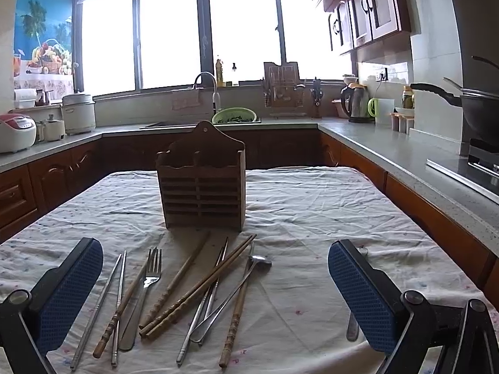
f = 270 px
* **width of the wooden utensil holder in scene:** 5.9 inches.
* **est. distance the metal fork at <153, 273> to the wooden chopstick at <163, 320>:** 4.0 inches.
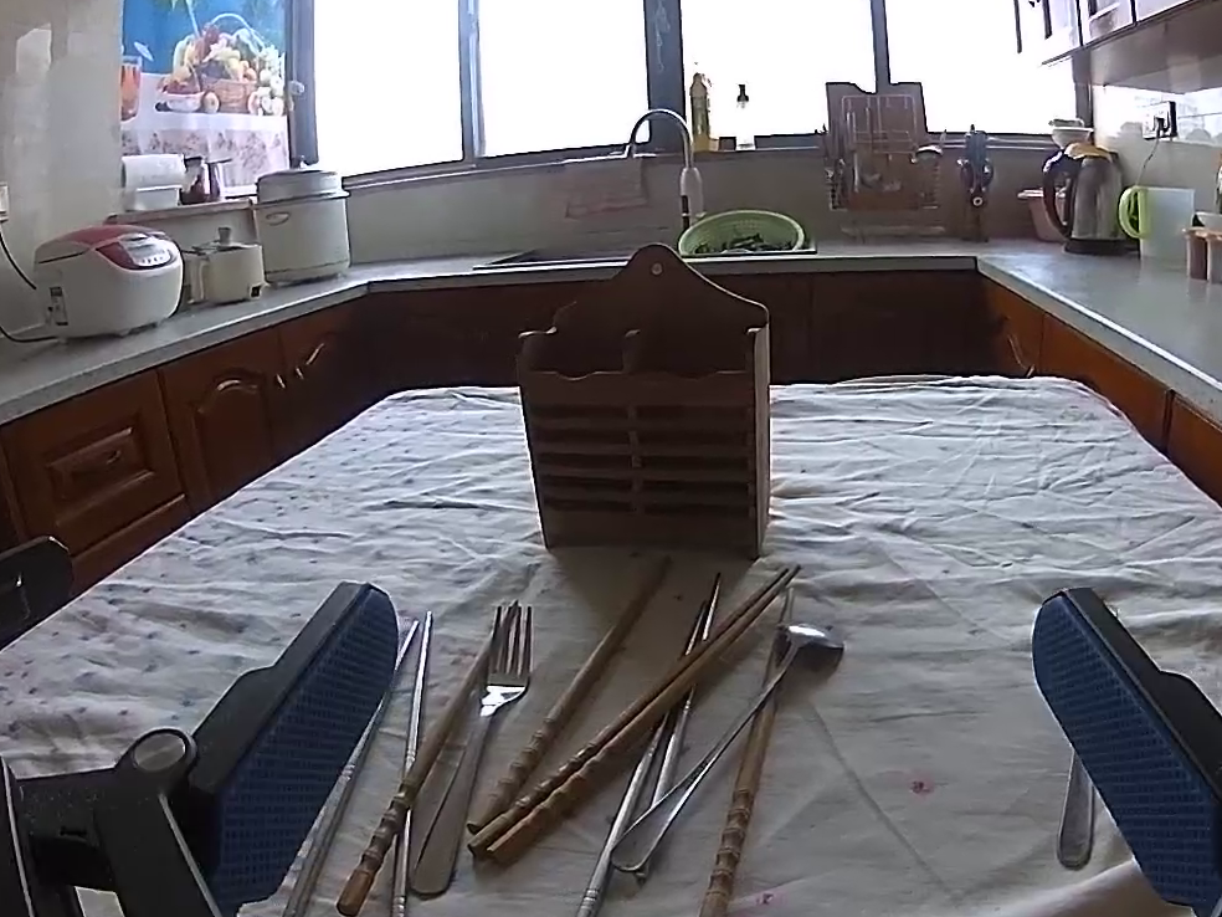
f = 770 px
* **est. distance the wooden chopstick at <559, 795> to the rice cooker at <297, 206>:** 74.7 inches.
